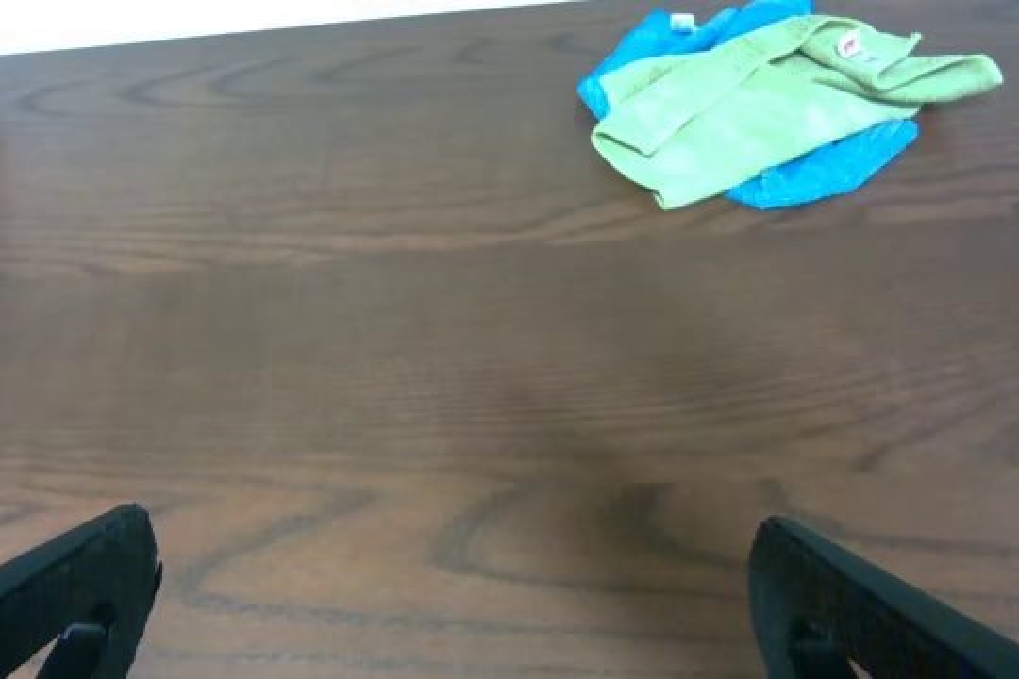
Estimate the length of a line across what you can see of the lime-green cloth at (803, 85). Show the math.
Real size ≈ 25.6 cm
Edges: (602, 152), (912, 49)
Size in the image = sqrt((912 - 602)^2 + (152 - 49)^2) = 327 px
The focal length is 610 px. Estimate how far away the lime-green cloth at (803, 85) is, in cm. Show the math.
Depth = focal length * real size / size in the image = 610 * 25.6 / 327 = 47.8 cm
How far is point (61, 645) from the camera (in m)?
0.082
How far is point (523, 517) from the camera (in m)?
0.320
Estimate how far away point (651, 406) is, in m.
0.351
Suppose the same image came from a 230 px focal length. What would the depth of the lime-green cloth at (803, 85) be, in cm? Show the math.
Depth = focal length * real size / size in the image = 230 * 25.6 / 327 = 18.0 cm
